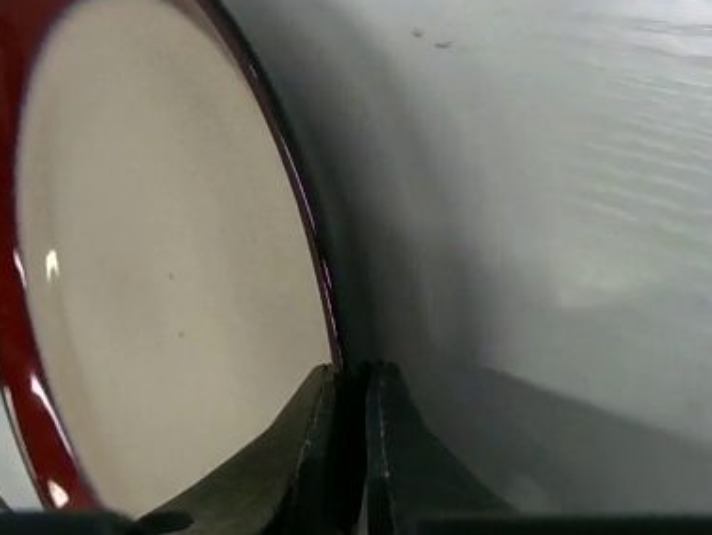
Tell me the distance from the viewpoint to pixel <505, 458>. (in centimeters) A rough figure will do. Approx. 14 cm.
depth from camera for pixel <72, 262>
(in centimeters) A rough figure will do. Approx. 25 cm.
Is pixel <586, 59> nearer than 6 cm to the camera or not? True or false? False.
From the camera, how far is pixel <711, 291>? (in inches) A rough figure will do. Approx. 4 in.
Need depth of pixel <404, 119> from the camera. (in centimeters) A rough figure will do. Approx. 15 cm.
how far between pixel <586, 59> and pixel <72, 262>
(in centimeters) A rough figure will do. Approx. 19 cm.
